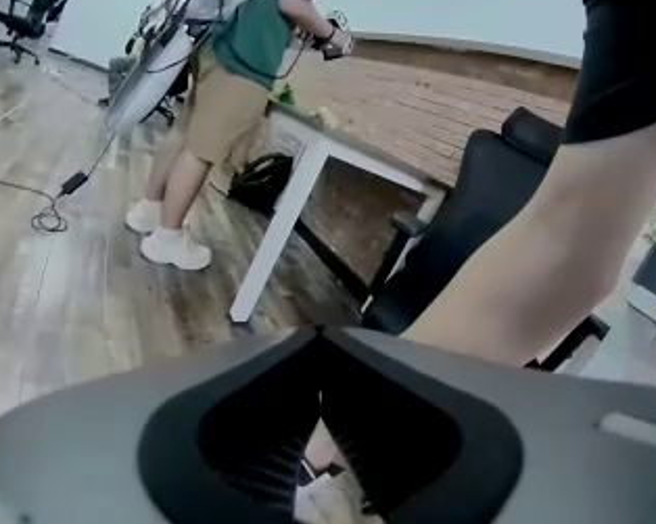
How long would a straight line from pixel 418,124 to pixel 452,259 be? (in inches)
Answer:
32.8
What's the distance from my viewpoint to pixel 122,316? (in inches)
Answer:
33.2
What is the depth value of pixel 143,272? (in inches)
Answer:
40.8
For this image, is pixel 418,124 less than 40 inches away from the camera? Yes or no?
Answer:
no
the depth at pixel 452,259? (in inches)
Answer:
39.4
